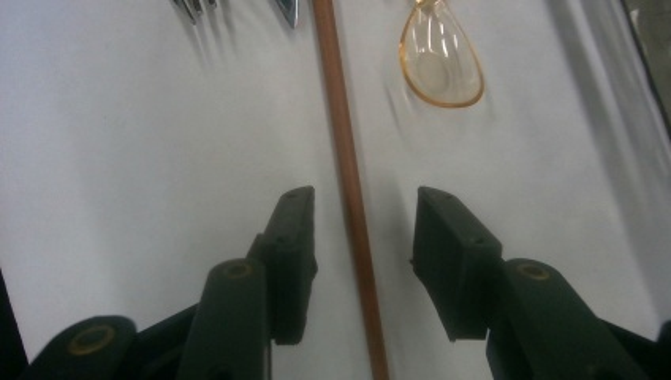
Please tell me the depth of the amber baby spoon at pixel x=439, y=60 as seen from the camera. Reply in plain English.
Answer: From the lens, the amber baby spoon at pixel x=439, y=60 is about 12.4 centimetres away.
Say the depth of the surface at x=268, y=146. Reply in plain English.
Answer: The z-distance from the camera to the surface at x=268, y=146 is 12.5 centimetres.
The brown chopstick at pixel x=345, y=170 closer than 26 centimetres to the lens?
Answer: Yes
